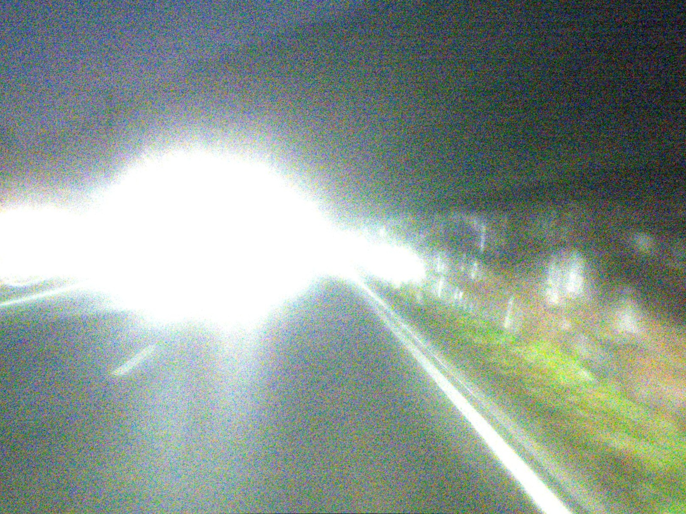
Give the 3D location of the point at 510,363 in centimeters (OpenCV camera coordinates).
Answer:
(179, 112, 1568)

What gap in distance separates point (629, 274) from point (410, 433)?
108 inches

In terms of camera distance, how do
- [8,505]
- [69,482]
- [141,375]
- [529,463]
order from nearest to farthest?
[8,505]
[69,482]
[529,463]
[141,375]

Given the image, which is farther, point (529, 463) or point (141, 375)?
point (141, 375)

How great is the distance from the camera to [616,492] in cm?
842

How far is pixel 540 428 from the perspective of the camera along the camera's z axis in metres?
11.1

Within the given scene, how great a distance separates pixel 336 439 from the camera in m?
11.0

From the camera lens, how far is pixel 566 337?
15.1 meters

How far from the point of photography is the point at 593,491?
8.56 metres

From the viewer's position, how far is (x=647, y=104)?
108ft

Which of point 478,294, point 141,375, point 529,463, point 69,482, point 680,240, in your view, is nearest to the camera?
point 69,482

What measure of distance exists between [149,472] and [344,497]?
139cm

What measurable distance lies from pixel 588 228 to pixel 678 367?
14.3 ft

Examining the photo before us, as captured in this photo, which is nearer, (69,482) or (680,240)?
(69,482)

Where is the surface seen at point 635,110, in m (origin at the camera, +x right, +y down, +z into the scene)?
(6.73, -3.36, 33.80)

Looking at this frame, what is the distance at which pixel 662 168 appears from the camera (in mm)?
24106

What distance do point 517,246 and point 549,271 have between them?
2.88 m

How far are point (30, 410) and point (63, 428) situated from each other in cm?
86

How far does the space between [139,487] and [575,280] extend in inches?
300

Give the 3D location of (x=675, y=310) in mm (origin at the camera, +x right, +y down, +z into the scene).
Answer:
(2401, 382, 10613)

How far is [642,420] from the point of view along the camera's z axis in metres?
10.8

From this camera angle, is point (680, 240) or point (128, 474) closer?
point (128, 474)

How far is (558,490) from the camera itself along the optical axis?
855 cm
